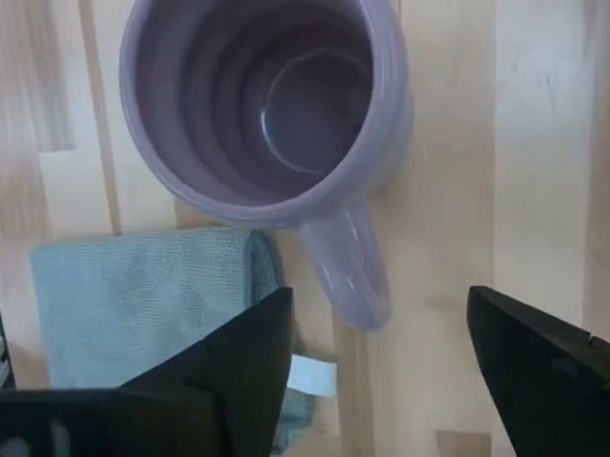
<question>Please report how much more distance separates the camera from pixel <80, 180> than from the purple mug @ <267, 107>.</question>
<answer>45 mm</answer>
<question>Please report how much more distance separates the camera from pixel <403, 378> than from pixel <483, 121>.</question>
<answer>37 mm</answer>
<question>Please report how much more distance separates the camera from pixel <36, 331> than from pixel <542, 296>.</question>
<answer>89 mm</answer>
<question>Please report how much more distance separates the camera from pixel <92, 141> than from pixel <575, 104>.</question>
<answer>69 mm</answer>
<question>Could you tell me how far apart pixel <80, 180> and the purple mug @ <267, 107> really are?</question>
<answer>127 mm</answer>
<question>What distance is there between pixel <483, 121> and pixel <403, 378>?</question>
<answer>146 mm</answer>
